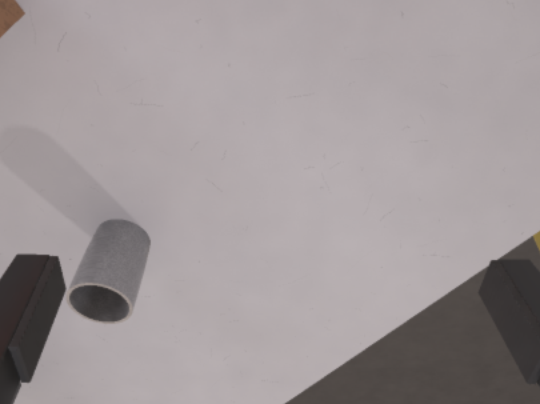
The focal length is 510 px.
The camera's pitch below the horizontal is 48°.
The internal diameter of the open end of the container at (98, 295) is 2.9 centimeters.
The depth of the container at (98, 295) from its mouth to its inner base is 4.1 centimeters.
